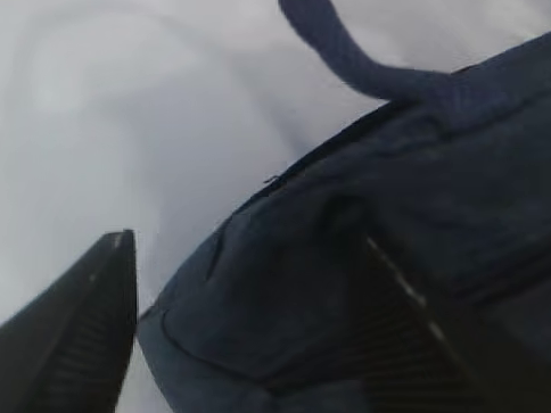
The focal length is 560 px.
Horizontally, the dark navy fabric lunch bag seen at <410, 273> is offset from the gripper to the right.
